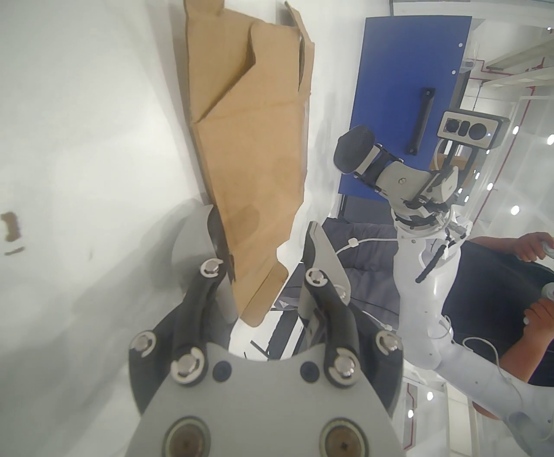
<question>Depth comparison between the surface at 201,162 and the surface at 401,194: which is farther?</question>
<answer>The surface at 401,194 is the farther one.</answer>
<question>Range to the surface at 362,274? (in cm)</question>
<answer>Estimated at 76.6 cm.</answer>
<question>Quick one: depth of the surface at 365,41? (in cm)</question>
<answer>It's about 38.7 cm away.</answer>
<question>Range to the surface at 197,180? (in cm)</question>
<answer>About 10.6 cm.</answer>
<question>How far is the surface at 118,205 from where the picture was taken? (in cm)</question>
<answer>Close to 7.4 cm.</answer>
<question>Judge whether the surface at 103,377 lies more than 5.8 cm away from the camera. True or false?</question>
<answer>True</answer>
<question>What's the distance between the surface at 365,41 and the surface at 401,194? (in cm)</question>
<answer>Straight line: 36.2 cm.</answer>
